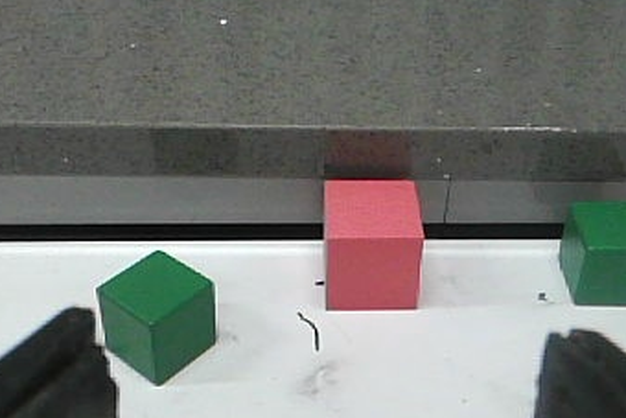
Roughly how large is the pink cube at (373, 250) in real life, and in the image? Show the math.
Real span ≈ 8.1 cm
Edges: (373, 181), (373, 308)
Span in pixels = 308 − 181 = 127 px
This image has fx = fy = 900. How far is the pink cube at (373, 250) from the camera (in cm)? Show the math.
Depth = focal length × real span ÷ span in pixels = 900 × 8.1 ÷ 127 = 57.4 cm
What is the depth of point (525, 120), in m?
0.589
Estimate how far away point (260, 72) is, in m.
0.631
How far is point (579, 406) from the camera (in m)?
0.100
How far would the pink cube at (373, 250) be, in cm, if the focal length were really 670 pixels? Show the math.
Depth = focal length × real span ÷ span in pixels = 670 × 8.1 ÷ 127 = 42.7 cm
